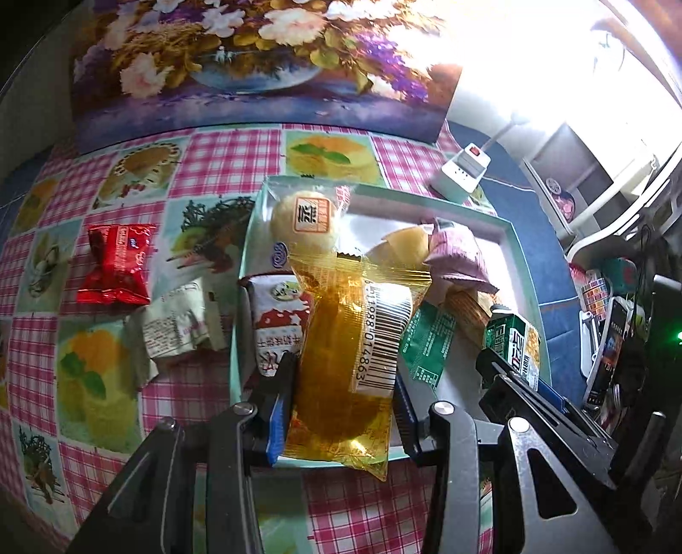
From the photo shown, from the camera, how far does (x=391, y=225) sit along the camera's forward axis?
26.0cm

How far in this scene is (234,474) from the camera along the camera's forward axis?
0.049 meters

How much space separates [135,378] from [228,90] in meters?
0.344

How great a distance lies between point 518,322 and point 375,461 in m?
0.145

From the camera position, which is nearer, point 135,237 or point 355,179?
point 135,237

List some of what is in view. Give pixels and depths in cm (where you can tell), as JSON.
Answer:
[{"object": "red-and-white packet", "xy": [277, 320], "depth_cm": 16.4}, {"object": "barcode", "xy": [379, 341], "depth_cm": 9.6}, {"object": "round bun packet", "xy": [307, 217], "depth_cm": 18.2}, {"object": "mint-rimmed white tray", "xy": [516, 243], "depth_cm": 26.6}, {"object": "red packet", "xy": [117, 264], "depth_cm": 15.0}, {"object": "flower painting", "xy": [239, 64]}]

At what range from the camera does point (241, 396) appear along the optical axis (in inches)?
6.18

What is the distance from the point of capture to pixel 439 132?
1.102 feet

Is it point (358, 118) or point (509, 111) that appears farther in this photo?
point (509, 111)

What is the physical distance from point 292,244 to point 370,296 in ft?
0.319

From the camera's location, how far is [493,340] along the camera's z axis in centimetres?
16.9

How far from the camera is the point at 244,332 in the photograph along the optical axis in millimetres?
164

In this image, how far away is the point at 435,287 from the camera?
0.673 feet

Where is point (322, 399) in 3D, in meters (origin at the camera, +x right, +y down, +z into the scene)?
(-0.007, 0.041, 0.093)

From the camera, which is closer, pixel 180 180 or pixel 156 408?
pixel 156 408

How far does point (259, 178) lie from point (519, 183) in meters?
0.465

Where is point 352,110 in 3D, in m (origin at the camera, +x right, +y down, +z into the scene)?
(0.017, -0.252, 0.299)

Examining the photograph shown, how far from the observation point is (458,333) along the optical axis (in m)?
0.226
